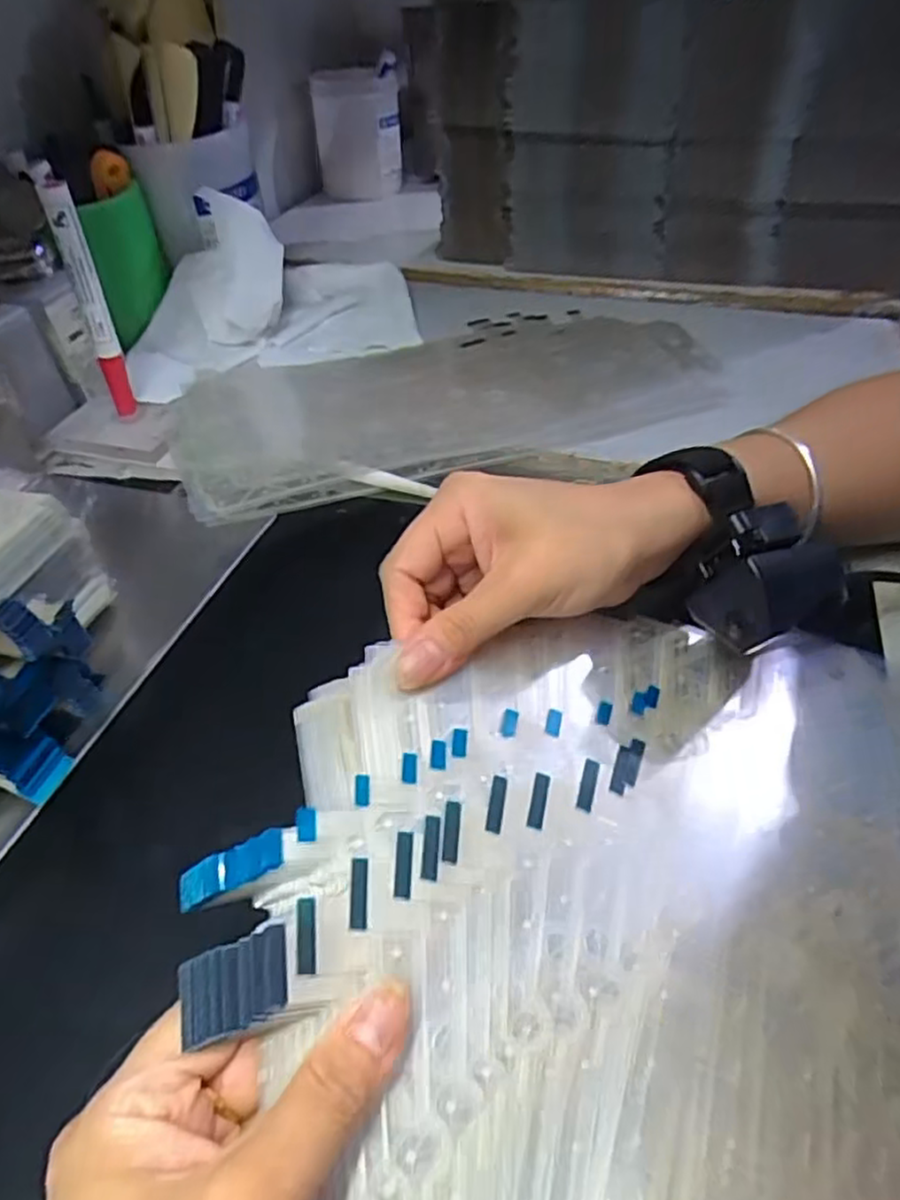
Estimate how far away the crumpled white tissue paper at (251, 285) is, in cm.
55.9
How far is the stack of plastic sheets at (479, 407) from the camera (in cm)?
50.0
